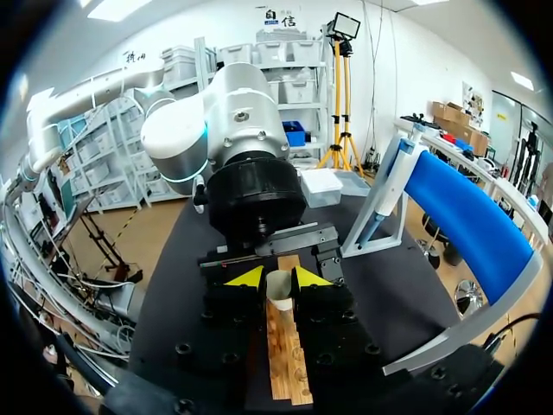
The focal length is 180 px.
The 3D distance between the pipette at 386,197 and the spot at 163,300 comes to 0.48 meters.
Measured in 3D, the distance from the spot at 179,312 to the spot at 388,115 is 2.94 meters.
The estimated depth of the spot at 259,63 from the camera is 1.38 meters.
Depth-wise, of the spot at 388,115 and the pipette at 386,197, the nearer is the pipette at 386,197.
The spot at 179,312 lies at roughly 0.28 meters from the camera.
